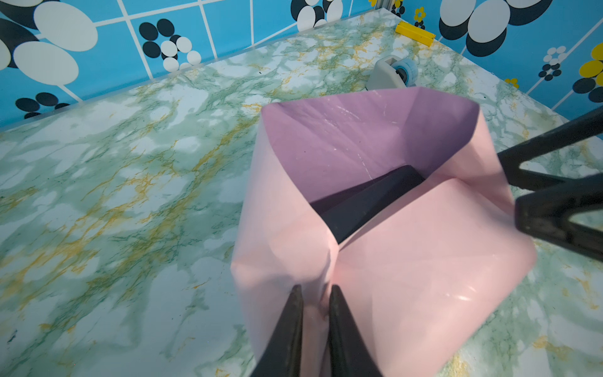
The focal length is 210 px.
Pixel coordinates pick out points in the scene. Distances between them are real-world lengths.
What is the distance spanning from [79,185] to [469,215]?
0.383 m

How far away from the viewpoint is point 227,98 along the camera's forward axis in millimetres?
347

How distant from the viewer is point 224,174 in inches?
10.89

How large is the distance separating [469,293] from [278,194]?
0.302ft

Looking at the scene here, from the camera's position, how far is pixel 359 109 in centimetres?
10.7

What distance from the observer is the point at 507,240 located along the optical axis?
96 mm

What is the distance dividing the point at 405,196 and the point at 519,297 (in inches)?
9.51

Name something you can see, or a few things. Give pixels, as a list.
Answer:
- gift box (368,199)

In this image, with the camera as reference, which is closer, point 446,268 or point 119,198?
point 446,268

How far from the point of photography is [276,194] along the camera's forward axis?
0.094m

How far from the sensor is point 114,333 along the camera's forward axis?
0.187m

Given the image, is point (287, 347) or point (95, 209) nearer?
point (287, 347)

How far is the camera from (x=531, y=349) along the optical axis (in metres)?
0.210

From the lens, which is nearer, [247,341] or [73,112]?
[247,341]

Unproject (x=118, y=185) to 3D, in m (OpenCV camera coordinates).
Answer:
(-0.234, 0.010, 0.255)

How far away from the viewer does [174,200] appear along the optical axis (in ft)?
0.828

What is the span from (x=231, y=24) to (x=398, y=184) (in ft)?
1.470

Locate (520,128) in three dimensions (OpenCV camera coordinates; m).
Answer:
(0.380, -0.081, 0.384)
